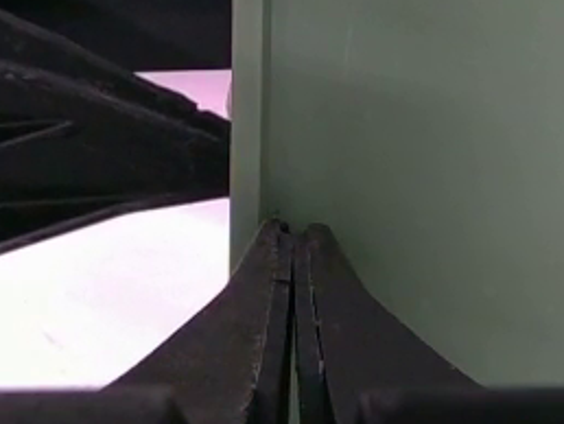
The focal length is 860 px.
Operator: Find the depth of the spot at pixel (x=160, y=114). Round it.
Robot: Approximately 16 cm.
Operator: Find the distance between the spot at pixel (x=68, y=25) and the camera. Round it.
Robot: Maybe 20 cm.
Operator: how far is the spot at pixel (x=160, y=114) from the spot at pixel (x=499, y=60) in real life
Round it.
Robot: It's about 6 cm.
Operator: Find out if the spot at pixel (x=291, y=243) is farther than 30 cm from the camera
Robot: no
